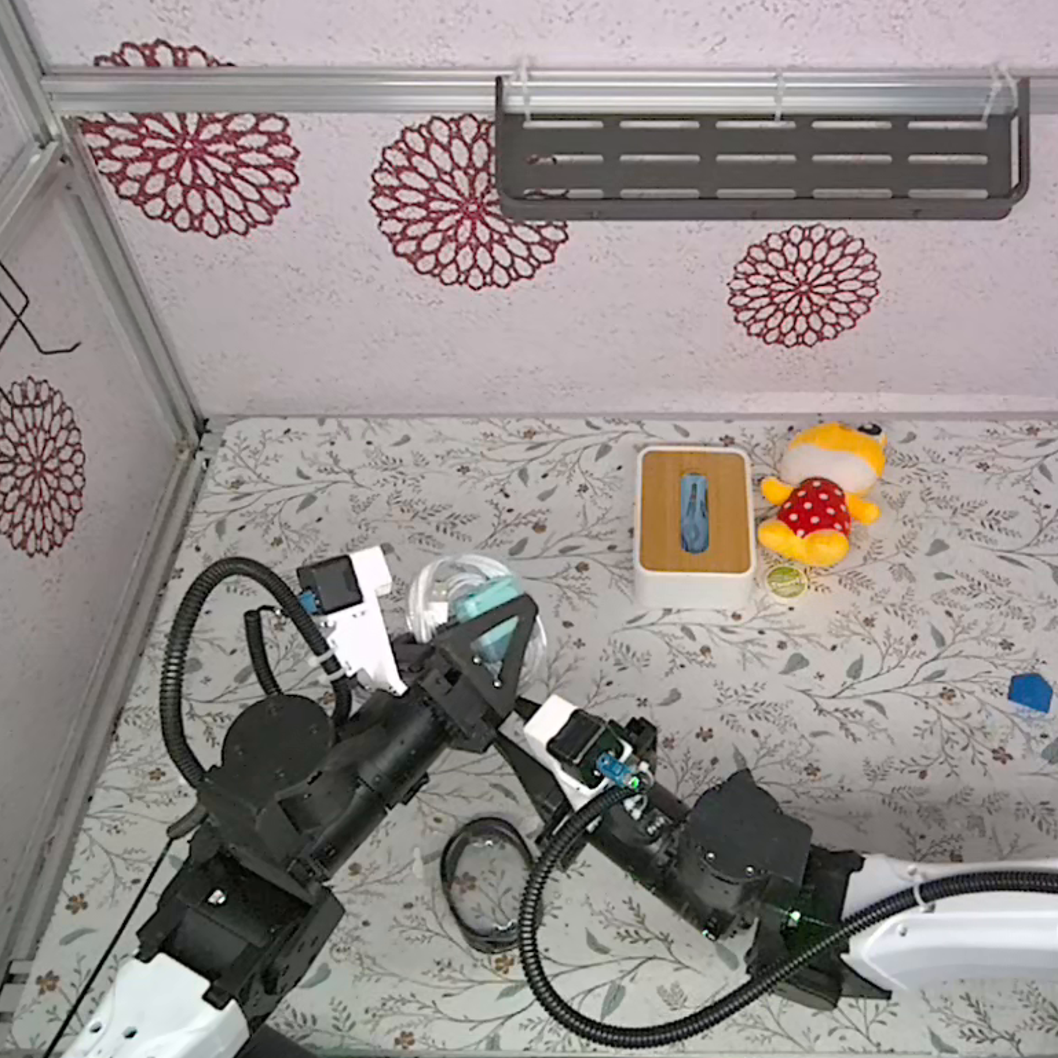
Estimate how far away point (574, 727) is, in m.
0.576
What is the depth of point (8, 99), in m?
0.927
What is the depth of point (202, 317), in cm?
115.4
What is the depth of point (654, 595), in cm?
105.7
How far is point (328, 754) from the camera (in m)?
0.525
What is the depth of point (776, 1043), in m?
0.808
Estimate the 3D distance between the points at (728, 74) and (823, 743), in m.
0.630
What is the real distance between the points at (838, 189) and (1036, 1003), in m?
0.720
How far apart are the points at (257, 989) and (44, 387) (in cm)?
69.7
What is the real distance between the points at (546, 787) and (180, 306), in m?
0.796
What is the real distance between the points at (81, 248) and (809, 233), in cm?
75.5
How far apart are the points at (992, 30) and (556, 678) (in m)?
0.726
